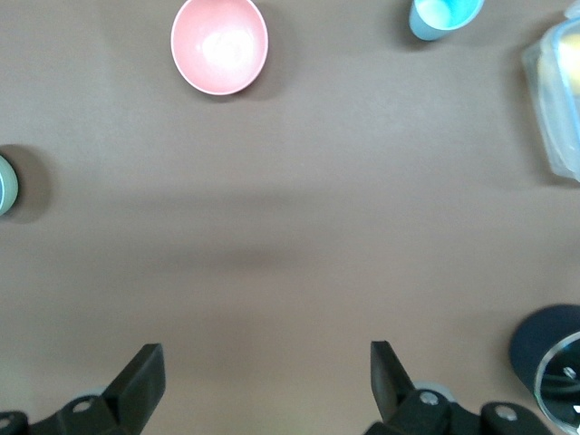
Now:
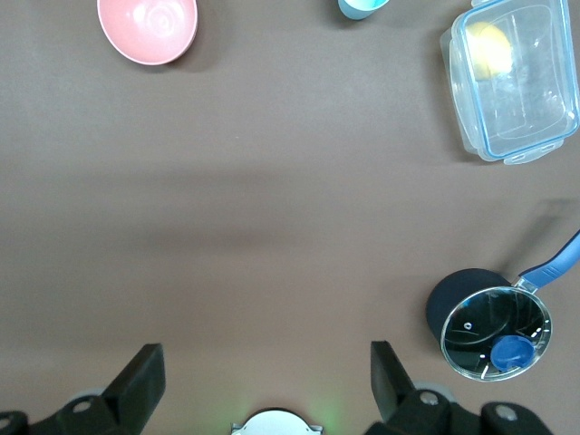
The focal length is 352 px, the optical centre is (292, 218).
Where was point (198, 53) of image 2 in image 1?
[264, 82]
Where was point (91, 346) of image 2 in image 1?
hidden
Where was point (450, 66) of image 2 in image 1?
[539, 83]
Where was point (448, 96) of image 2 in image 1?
[531, 116]
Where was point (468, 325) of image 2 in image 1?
[569, 371]
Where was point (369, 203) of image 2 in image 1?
[443, 231]
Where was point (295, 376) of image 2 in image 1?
[361, 418]
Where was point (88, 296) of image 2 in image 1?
[148, 328]
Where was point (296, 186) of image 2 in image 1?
[365, 214]
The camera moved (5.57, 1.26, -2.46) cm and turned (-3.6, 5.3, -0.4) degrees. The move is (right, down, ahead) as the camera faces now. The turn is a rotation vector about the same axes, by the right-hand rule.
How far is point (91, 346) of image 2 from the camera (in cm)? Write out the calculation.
Same point in image 1: hidden, so can't triangulate
Estimated depth ≈ 67.4 cm
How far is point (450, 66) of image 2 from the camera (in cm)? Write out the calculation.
Same point in image 1: (539, 83)
Lens distortion: small
With the camera's turn undone = (539, 83) rotated by (3.6, -5.3, 0.4) degrees = (500, 67)
Disparity in x = 500 − 450 = 50 px
Pixels from centre = 500 − 292 = 208 px
Depth = (focal length × move right − pixels from centre × move ahead) / disparity = (352 × 5.57 − 208 × (-2.46)) / 50 = (1960.64 − (-511.68)) / 50 = 2472.32 / 50 = 49.4 cm
